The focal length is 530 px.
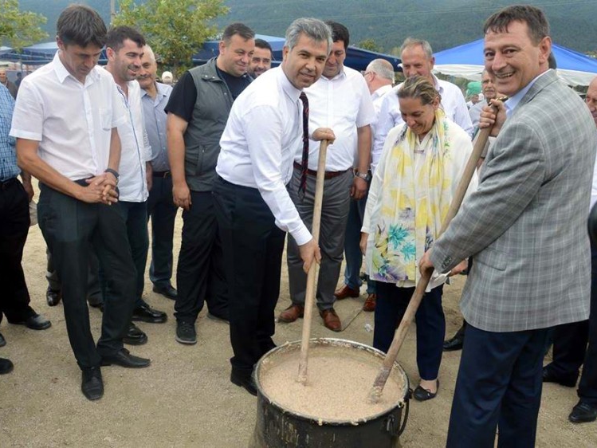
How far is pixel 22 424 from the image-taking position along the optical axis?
2943 mm

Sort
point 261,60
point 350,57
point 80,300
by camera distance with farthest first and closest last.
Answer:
point 350,57 > point 261,60 > point 80,300

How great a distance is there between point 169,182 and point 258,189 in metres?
1.78

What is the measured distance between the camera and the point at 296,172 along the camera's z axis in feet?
13.2

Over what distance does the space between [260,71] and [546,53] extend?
3.35 m

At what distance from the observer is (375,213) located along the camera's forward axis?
3289 mm

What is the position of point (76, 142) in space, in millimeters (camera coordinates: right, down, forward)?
(-1276, -471, 3057)

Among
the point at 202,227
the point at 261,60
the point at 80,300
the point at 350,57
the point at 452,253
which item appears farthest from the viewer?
the point at 350,57

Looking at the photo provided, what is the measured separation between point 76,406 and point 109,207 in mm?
1190

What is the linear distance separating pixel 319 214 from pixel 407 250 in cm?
63

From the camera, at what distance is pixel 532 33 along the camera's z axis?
2.07 meters

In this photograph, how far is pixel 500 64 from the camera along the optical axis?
2.12m

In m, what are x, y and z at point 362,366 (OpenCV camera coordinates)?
(0.33, 0.73, 2.70)

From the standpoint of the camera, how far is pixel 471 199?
2.18 meters

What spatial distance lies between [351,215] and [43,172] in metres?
2.67

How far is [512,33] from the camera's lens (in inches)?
81.7

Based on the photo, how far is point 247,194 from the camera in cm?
297

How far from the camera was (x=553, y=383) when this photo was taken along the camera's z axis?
3586 mm

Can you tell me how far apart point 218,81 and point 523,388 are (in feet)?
9.23

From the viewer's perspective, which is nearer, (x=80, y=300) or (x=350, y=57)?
(x=80, y=300)

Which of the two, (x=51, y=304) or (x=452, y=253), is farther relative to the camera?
(x=51, y=304)

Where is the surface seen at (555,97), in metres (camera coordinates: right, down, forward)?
(0.99, -0.49, 2.04)

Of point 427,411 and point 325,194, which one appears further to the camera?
point 325,194
